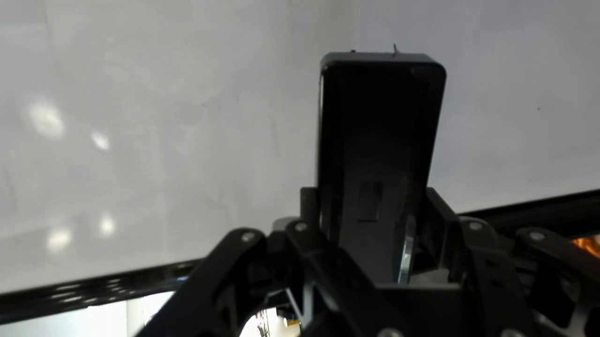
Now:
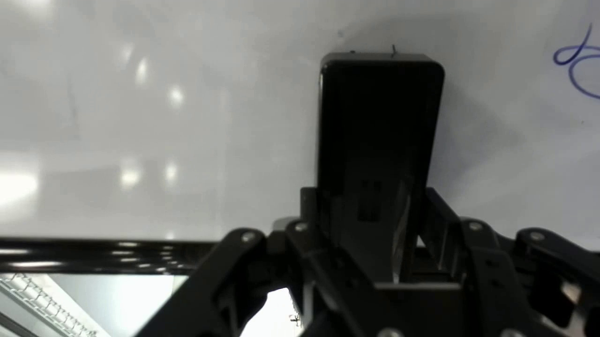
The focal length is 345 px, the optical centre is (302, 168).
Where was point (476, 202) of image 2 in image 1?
hidden
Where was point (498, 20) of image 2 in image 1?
[305, 79]
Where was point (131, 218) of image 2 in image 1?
[66, 261]
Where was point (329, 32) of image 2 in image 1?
[193, 102]
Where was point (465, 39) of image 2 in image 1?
[287, 93]
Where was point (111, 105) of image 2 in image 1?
[37, 176]
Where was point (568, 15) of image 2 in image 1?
hidden
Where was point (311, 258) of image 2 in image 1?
on the gripper
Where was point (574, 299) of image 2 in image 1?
on the gripper
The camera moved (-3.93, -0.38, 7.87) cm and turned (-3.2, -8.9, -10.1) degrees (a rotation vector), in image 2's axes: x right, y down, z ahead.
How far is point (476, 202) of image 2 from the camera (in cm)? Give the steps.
Same point in image 1: hidden, so can't triangulate
Depth: about 21.1 cm
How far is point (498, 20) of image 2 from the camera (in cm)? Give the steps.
Same point in image 1: (305, 79)
Lens distortion: small
With the camera's turn undone = (305, 79) rotated by (3.2, 8.9, 10.1) degrees = (377, 63)
Shift in x = 377 - 498 = -121 px
Pixels from centre = 377 - 302 = 75 px
Depth = (focal length * move right - pixels from centre * move ahead) / shift = (345 * (-3.93) - 75 * 7.87) / (-121) = (-1355.85 - 590.25) / (-121) = -1946.1 / (-121) = 16.1 cm
